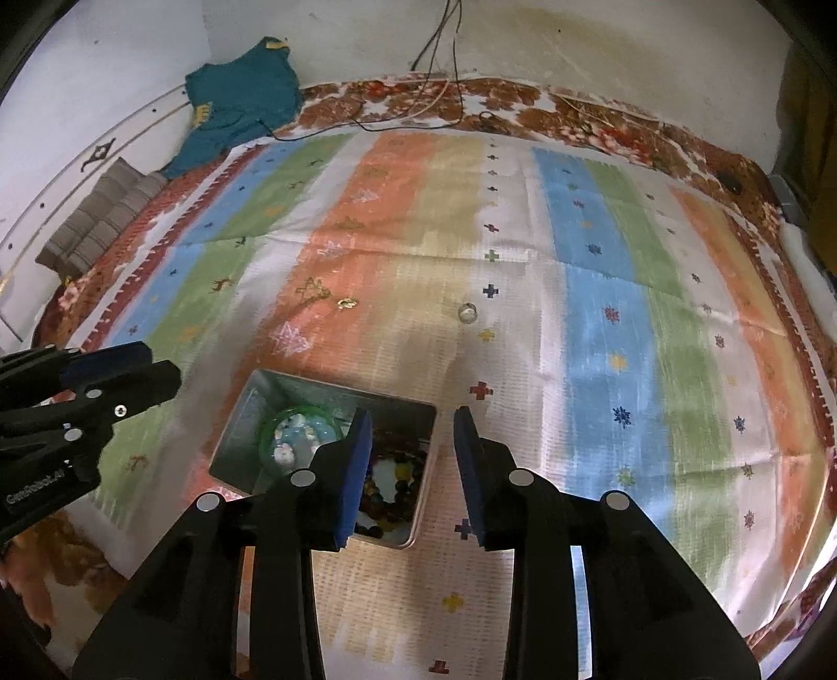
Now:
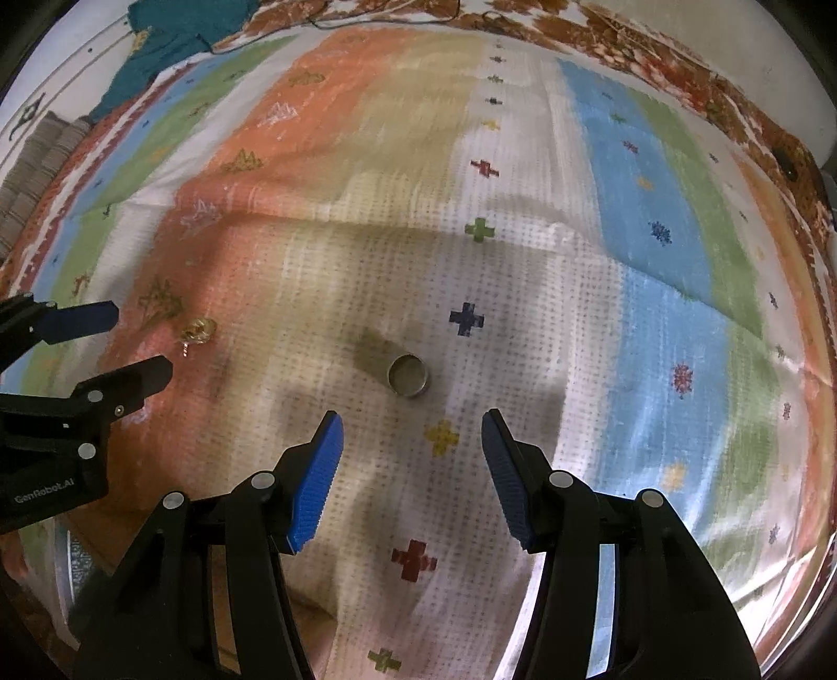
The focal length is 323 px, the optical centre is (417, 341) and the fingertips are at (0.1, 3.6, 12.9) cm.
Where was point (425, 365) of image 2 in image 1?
[476, 308]
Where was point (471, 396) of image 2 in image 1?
[496, 320]
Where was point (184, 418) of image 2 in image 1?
[342, 343]
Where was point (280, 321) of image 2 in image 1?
[398, 297]
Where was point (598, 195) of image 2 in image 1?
[554, 235]
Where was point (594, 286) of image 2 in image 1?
[549, 274]
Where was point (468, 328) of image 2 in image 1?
[492, 294]
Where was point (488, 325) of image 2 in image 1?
[500, 292]
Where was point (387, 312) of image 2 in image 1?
[453, 290]
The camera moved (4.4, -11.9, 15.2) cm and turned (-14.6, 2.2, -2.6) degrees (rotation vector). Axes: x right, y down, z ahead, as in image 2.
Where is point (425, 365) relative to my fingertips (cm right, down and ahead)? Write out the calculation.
Match in image 1: (476, 308)
Lens distortion: small
Without the rotation = (476, 308) rotated by (14.6, -2.2, 2.6) degrees = (470, 224)
Parallax in y = 224 - 365 = -141 px
Pixels from centre = 224 - 341 = -117 px
Depth = (focal length * move down - pixels from centre * move ahead) / parallax = (323 * (-11.9) - (-117) * 15.2) / (-141) = (-3843.7 - (-1778.4)) / (-141) = -2065.3 / (-141) = 14.6 cm
Right of the camera = (x - centre x) * depth / focal length = (425 - 417) * 14.6 / 323 = 0.4 cm
Down from the camera = (y - centre y) * depth / focal length = (365 - 341) * 14.6 / 323 = 1.1 cm
Offset = (right, down, depth) - fingertips = (0.4, 1.1, 14.6) - (0.1, 3.6, 12.9) = (0.3, -2.5, 1.7) cm
Between the fingers? no
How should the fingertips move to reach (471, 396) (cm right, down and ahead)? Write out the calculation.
Match in image 1: (496, 320)
Lens distortion: small
Without the rotation = (496, 320) rotated by (14.6, -2.2, 2.6) degrees = (489, 238)
Parallax in y = 238 - 396 = -158 px
Pixels from centre = 238 - 341 = -103 px
Depth = (focal length * move down - pixels from centre * move ahead) / parallax = (323 * (-11.9) - (-103) * 15.2) / (-158) = (-3843.7 - (-1565.6)) / (-158) = -2278.1 / (-158) = 14.4 cm
Right of the camera = (x - centre x) * depth / focal length = (471 - 417) * 14.4 / 323 = 2.4 cm
Down from the camera = (y - centre y) * depth / focal length = (396 - 341) * 14.4 / 323 = 2.5 cm
Offset = (right, down, depth) - fingertips = (2.4, 2.5, 14.4) - (0.1, 3.6, 12.9) = (2.3, -1.1, 1.5) cm
Between the fingers? no
